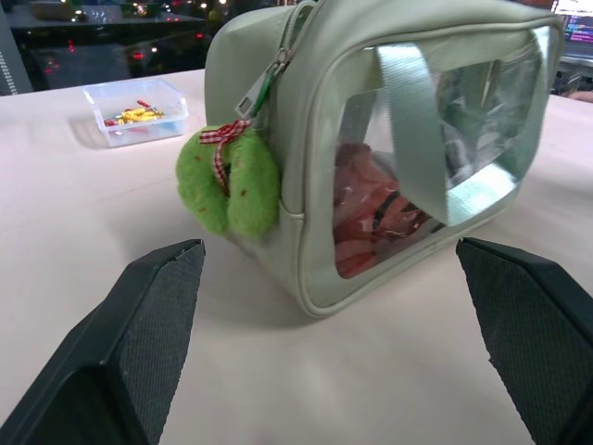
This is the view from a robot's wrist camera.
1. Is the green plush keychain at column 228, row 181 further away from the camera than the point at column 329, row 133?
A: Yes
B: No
A: Yes
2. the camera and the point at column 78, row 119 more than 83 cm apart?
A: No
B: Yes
A: No
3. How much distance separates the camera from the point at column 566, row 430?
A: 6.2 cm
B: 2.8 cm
A: 6.2 cm
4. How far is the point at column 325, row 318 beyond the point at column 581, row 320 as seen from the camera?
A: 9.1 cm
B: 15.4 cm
B: 15.4 cm
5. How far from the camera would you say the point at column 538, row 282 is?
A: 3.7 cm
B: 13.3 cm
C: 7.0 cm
C: 7.0 cm
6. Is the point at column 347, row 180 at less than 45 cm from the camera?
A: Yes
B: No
A: Yes
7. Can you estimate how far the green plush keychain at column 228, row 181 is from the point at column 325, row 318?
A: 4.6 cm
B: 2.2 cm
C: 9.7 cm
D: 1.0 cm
C: 9.7 cm
